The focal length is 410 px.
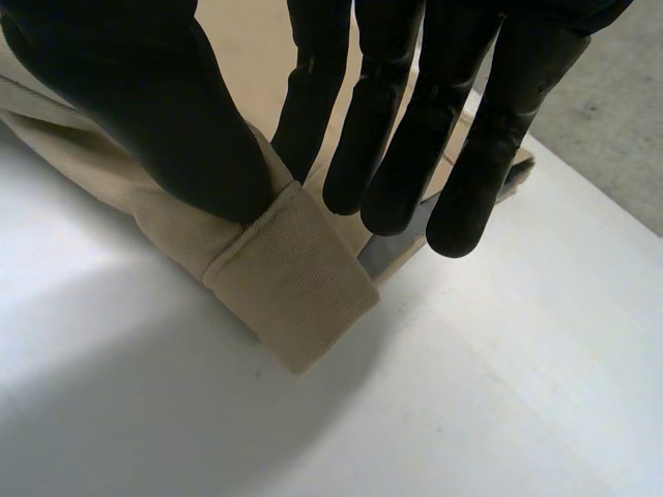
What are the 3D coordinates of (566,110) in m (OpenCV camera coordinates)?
(0.356, -0.202, 0.605)

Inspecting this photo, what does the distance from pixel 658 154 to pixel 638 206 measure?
2.92 inches

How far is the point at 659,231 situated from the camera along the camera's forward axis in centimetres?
57.6

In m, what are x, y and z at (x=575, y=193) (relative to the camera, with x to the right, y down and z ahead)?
(0.336, -0.071, 0.549)

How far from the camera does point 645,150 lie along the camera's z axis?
56.1cm

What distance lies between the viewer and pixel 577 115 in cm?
59.8

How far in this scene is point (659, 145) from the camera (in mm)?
551

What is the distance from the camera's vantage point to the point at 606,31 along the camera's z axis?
1.811 ft

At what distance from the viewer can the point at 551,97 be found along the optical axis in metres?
0.610

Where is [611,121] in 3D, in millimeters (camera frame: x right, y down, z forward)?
(404, -176, 575)

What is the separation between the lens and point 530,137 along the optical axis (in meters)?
0.636

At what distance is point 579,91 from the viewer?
58.9cm

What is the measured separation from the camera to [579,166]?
61.4 cm
